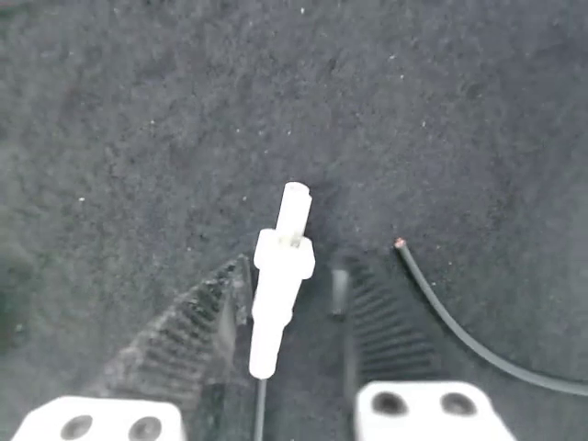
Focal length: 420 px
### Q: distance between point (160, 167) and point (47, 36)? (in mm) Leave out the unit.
41

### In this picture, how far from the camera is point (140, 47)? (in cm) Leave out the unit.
10.4

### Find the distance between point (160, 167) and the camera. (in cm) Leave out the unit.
11.1

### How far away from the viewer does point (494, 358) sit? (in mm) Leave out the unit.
133

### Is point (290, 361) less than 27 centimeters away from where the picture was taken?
Yes.

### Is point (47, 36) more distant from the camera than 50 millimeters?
Yes.

